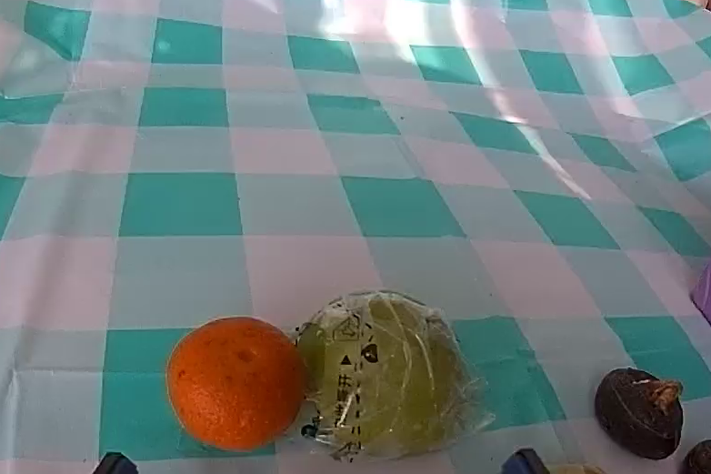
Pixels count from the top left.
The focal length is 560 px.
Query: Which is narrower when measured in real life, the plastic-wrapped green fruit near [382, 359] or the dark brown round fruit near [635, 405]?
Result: The dark brown round fruit
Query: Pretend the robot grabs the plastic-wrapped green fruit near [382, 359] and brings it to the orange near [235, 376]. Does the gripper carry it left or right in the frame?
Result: Left
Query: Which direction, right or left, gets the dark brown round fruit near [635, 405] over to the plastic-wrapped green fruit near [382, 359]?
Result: Left
